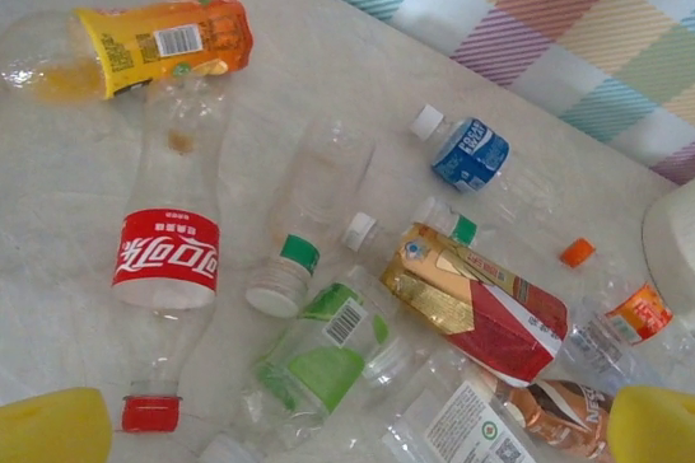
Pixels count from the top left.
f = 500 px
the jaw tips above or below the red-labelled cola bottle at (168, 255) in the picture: Below.
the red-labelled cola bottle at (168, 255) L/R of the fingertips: Left.
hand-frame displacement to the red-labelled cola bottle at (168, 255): Left by 10.9 cm, down by 7.2 cm, forward by 18.8 cm.
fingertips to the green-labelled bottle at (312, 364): 22.3 cm.
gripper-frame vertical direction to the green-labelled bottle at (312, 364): Down.
